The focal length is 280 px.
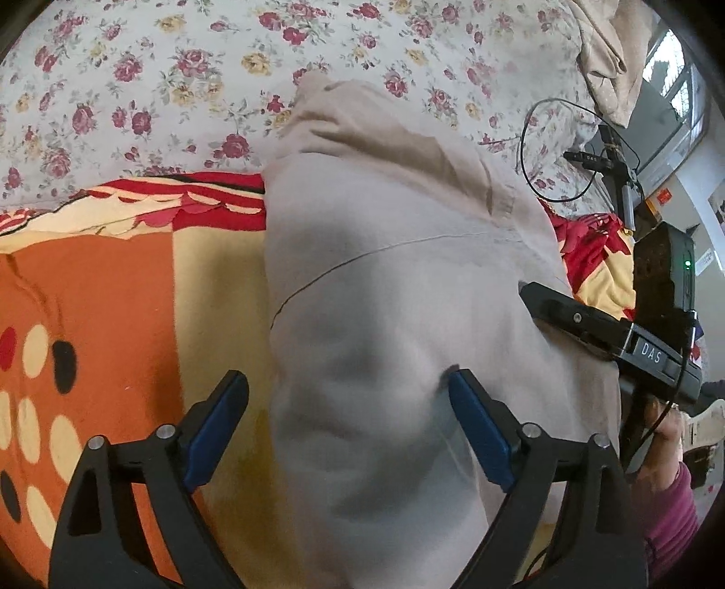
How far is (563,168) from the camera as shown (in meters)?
0.389

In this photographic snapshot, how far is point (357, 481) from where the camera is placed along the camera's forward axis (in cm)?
7.8

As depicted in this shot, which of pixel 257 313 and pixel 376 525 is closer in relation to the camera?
pixel 376 525

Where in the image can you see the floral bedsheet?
[159,82]

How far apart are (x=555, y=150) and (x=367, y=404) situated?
0.587 metres

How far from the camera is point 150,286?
14.5 cm

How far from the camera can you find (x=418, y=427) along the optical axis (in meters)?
0.089

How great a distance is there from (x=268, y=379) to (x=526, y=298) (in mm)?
151

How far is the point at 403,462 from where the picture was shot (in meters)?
0.082

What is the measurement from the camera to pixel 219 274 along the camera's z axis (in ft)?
0.551

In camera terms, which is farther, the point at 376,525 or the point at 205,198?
the point at 205,198

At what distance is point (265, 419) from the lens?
0.130m

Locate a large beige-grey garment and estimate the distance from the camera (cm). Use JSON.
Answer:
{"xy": [399, 290], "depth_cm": 10.7}

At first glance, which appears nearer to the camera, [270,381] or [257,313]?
[270,381]

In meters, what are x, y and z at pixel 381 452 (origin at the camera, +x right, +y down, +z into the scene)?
(0.011, 0.053, 0.084)

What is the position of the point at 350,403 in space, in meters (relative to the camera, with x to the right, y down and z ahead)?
(0.000, 0.036, 0.091)

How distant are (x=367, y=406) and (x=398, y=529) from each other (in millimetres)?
46

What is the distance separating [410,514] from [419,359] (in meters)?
0.058

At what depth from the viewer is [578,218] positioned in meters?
0.313
